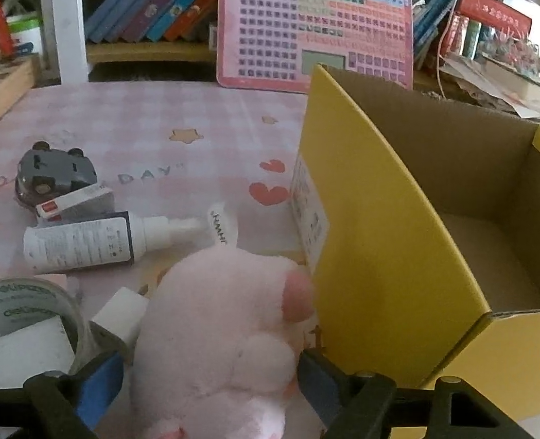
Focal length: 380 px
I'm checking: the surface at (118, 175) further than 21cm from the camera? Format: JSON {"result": true}
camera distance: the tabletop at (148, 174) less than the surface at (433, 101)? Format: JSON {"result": false}
